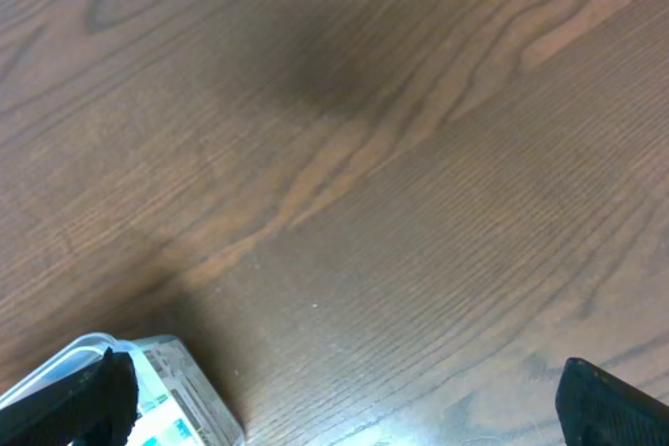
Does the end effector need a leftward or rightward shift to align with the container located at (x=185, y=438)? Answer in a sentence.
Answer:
The side of the gripper that the container located at (x=185, y=438) is on is the left.
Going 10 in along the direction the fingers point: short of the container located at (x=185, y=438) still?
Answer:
no
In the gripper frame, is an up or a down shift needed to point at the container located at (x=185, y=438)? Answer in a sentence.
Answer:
In gripper coordinates, the vertical direction toward the container located at (x=185, y=438) is down.
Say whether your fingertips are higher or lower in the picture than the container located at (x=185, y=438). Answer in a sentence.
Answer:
In the picture, the fingertips appear higher than the container located at (x=185, y=438).
